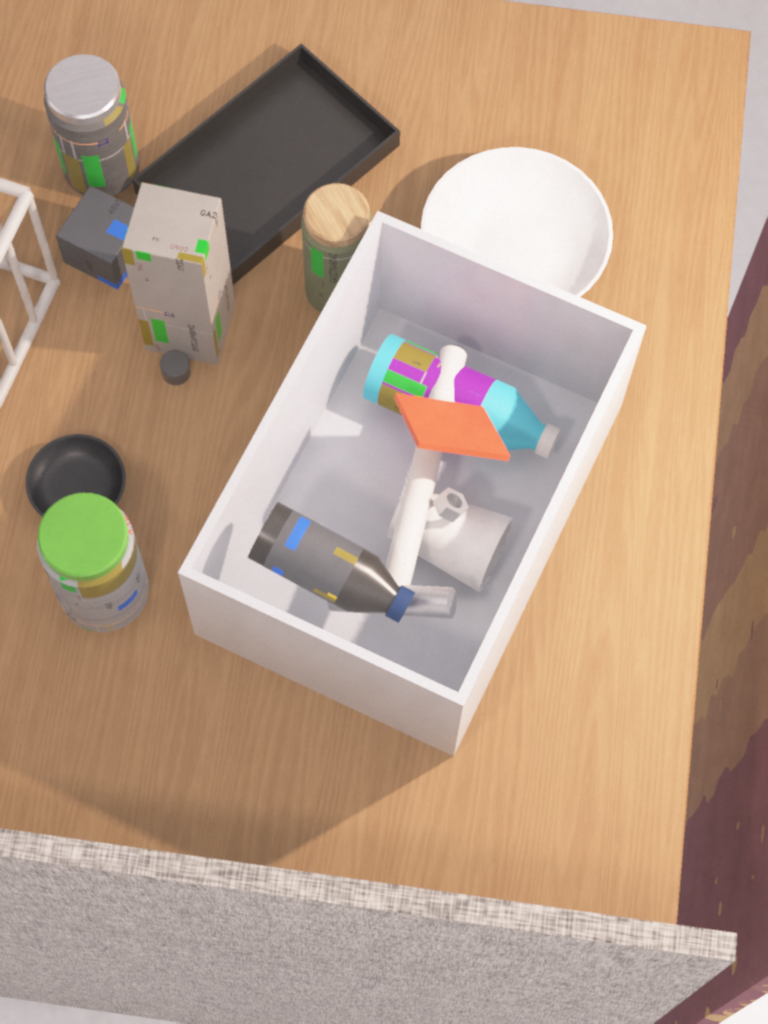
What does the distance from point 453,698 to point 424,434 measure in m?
0.249

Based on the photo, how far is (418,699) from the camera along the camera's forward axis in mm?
1581

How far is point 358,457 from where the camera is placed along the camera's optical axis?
1794 millimetres

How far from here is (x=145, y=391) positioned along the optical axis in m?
1.819

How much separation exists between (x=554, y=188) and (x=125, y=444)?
491mm

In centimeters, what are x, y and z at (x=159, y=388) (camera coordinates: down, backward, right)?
(-11.8, -182.1, -21.5)

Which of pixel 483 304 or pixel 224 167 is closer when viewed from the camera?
pixel 483 304

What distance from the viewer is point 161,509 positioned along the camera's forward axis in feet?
5.827

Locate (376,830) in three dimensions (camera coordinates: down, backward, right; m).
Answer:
(0.279, -1.670, -0.007)

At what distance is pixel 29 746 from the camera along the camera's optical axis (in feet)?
5.556

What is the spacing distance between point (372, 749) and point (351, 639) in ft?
0.339

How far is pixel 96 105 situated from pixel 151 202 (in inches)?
6.25

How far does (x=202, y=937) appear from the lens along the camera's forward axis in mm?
1668

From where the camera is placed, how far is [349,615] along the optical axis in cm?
173.8

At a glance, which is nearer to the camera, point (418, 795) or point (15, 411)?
point (418, 795)

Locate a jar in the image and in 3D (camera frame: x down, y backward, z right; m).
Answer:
(331, 237), at (-0.246, -1.708, -0.047)

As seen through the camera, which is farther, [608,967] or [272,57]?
[272,57]

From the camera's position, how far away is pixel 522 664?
5.663 ft
